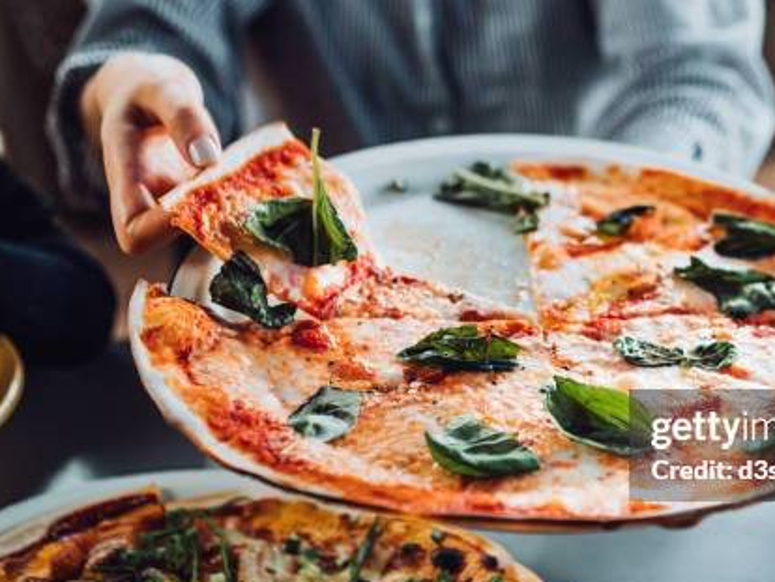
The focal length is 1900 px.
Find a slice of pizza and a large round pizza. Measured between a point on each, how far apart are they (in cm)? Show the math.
Slice of pizza: pixel (300, 236), depth ≈ 78.1 cm
Large round pizza: pixel (495, 367), depth ≈ 75.3 cm
Difference in the image plane ≈ 9.6 cm
Depth difference = 78.1 − 75.3 = 2.8 cm
Distance = √(difference in the image plane² + depth difference²) = √(9.6² + 2.8²) = 10.0 cm
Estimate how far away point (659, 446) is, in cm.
71.2
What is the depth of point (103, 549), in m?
0.793
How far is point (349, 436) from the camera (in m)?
0.711
